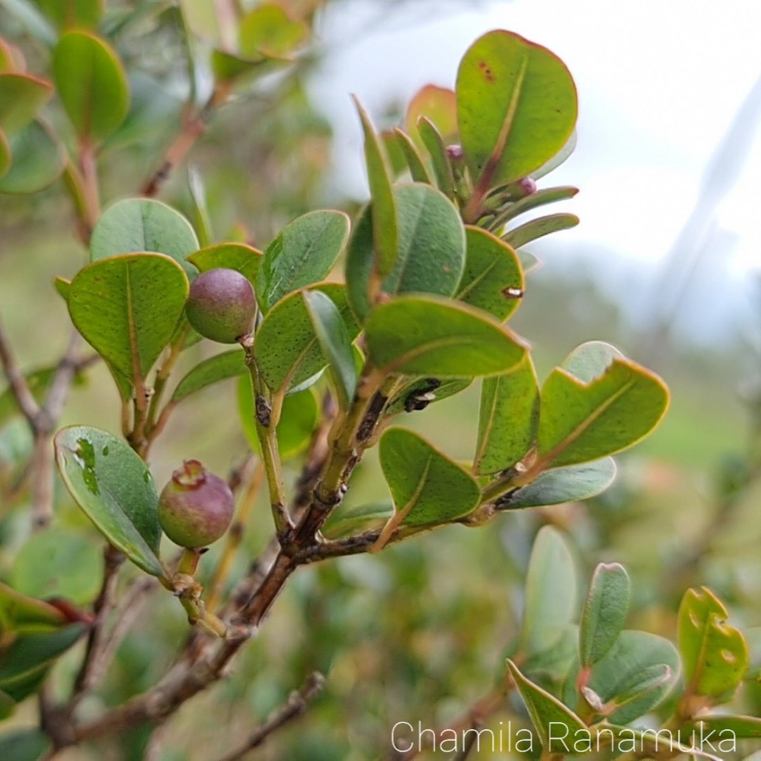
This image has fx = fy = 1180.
Edge to edge, how wide is the unripe fruit located at (195, 506)? No need to be exact.
=> 1 cm
Give me the depth of the unripe fruit located at (195, 506).
A. 24 cm B. 15 cm C. 39 cm D. 63 cm
=> B
What would a ruler say the green leaf located at (380, 197) is, lengthwise? No need to be exact.
=> 2 cm
From where this photo was taken, how far away is the leaf with water droplet located at (113, 491)?
A. 53 cm B. 16 cm C. 29 cm D. 98 cm
=> B
real length of the leaf with water droplet located at (113, 491)?
A. 2 cm B. 1 cm
=> A
